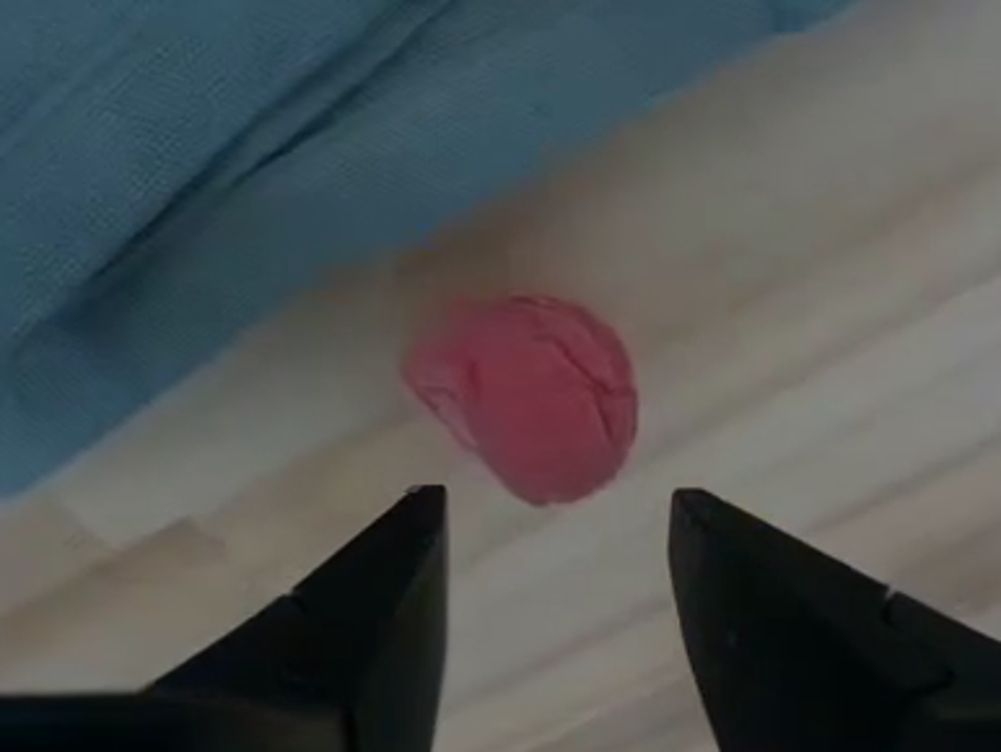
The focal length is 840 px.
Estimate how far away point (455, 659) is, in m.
0.153
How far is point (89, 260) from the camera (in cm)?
8.2
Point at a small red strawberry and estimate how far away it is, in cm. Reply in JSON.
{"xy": [525, 398], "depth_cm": 9.8}
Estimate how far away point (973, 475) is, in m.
0.156
